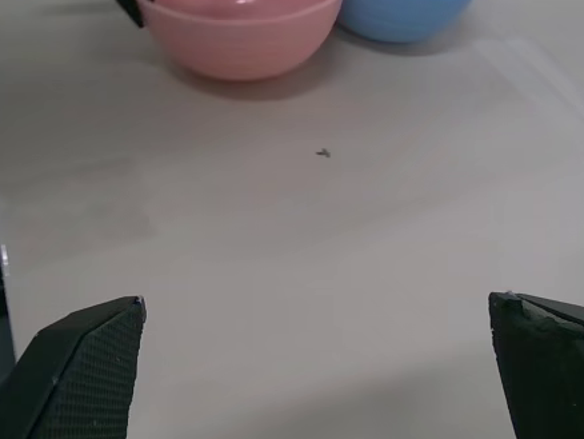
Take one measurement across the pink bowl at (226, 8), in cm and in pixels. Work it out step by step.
Real size ≈ 11.9 cm
Edge pixels: (139, 8), (340, 8)
Size in the image = 340 - 139 = 201 px
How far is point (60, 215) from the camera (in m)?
0.27
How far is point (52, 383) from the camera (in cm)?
6.6
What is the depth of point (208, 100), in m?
0.32
